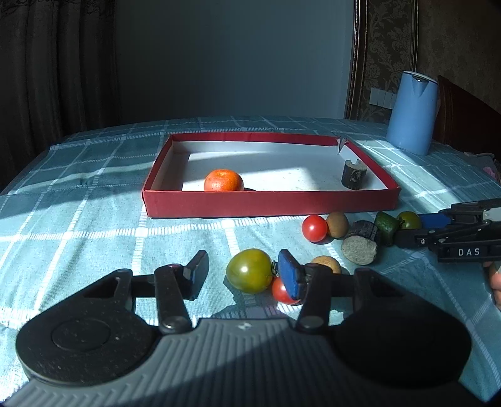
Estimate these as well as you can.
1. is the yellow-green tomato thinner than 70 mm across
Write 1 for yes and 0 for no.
1
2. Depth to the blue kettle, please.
About 493 mm from the camera.
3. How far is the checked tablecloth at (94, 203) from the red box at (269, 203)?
Roughly 215 mm in a straight line.
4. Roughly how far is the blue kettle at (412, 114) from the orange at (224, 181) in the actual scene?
About 586 mm.
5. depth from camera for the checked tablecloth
I'd estimate 251 mm.
